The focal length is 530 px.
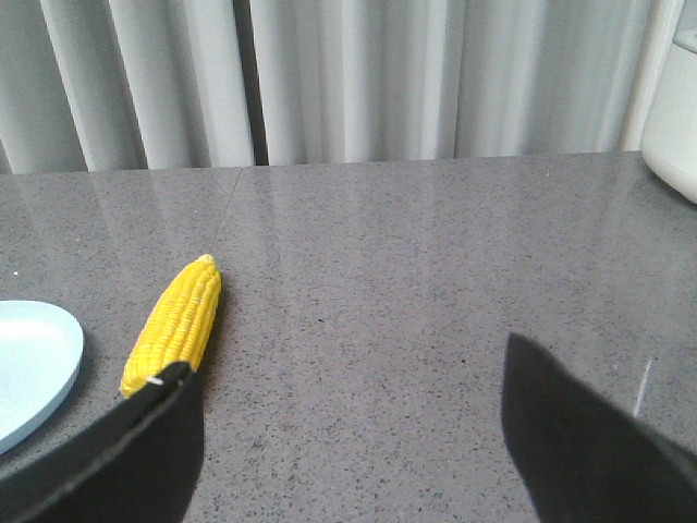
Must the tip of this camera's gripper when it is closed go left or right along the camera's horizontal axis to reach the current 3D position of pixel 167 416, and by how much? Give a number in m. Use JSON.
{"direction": "left", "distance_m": 0.034}

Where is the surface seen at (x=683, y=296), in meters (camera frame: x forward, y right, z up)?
(0.483, 0.302, -0.043)

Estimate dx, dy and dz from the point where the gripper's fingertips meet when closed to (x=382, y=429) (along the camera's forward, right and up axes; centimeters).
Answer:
(25.2, 2.3, -9.2)

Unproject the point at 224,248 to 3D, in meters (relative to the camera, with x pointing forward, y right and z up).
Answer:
(0.579, -0.130, 0.000)

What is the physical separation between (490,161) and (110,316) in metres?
0.53

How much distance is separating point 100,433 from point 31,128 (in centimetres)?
80.1

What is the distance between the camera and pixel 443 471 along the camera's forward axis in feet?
1.11

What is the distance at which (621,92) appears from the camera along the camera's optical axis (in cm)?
74.8

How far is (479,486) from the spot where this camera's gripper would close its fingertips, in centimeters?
25.5

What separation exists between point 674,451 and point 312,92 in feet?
2.37

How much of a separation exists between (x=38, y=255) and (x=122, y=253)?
0.09 metres

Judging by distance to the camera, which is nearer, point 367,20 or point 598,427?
point 598,427

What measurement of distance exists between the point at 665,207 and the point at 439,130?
29.7cm

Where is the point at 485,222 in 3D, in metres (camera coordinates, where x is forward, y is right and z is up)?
(0.609, 0.159, 0.030)

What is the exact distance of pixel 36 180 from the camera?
2.462ft

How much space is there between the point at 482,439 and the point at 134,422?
0.32 m

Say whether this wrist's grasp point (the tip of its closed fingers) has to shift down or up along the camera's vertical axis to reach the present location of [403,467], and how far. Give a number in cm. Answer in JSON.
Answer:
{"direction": "down", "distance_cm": 10.7}

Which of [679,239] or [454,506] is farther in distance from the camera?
[679,239]

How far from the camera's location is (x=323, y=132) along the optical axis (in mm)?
779

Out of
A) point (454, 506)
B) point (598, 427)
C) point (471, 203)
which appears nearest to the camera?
point (598, 427)

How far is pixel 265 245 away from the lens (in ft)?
1.91

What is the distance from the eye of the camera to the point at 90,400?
1.310 ft

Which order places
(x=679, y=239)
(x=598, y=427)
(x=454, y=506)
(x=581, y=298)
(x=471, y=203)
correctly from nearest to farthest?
(x=598, y=427)
(x=454, y=506)
(x=581, y=298)
(x=679, y=239)
(x=471, y=203)

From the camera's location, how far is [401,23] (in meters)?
0.71

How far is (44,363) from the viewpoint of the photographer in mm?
428

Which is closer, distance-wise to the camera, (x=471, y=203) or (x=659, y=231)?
(x=659, y=231)

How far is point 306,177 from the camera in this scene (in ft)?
2.41
